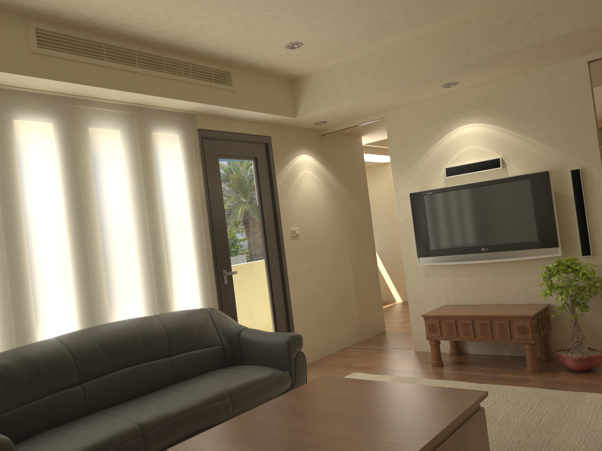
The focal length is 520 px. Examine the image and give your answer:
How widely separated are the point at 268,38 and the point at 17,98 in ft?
6.31

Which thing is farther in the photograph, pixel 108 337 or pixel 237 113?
pixel 237 113

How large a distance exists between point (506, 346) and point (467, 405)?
2.80 metres

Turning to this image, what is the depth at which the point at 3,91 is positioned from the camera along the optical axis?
3.49 meters

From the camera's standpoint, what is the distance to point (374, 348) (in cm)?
595

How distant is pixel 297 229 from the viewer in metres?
5.71

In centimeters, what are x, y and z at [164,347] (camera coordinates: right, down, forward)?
(-98, 88, 374)

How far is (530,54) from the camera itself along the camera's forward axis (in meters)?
4.19

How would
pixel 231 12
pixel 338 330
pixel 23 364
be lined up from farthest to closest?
1. pixel 338 330
2. pixel 231 12
3. pixel 23 364

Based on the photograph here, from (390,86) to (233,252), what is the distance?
2.13m

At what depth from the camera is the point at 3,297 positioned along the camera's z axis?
11.0 ft

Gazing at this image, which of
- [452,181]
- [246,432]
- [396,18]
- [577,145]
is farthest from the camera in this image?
[452,181]

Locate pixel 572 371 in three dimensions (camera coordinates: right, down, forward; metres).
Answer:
(2.23, 1.20, 4.28)

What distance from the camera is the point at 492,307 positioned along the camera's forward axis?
487cm

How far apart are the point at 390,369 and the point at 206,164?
2615 mm

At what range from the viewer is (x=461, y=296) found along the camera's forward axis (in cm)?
524

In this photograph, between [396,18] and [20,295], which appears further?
[396,18]

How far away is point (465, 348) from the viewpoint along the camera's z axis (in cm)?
524

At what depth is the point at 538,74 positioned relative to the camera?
15.3ft

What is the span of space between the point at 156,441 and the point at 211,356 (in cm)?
114

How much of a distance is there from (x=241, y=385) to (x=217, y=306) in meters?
1.33

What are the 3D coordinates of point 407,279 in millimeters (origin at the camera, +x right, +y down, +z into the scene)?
(1146, 578, 5601)

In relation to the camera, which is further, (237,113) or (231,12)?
(237,113)
